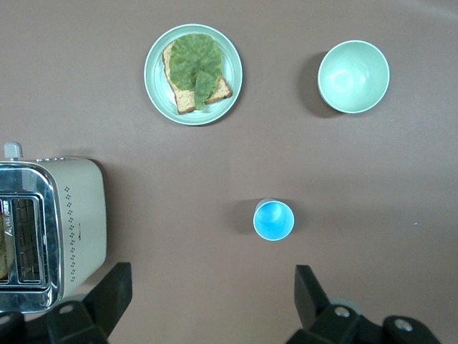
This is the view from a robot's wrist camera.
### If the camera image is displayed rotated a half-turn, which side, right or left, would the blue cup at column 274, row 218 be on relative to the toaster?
left

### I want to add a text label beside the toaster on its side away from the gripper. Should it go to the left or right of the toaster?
left

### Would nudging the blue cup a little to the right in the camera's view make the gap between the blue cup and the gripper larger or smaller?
larger

